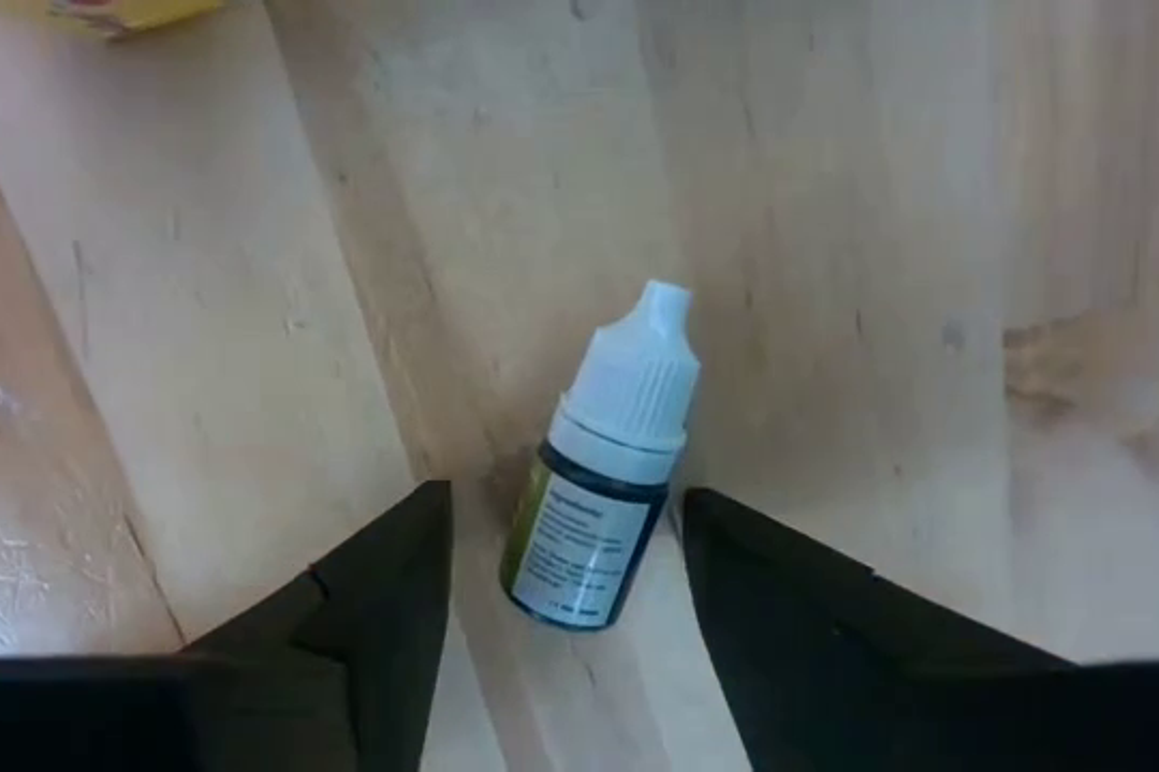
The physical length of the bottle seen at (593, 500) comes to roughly 5 cm.
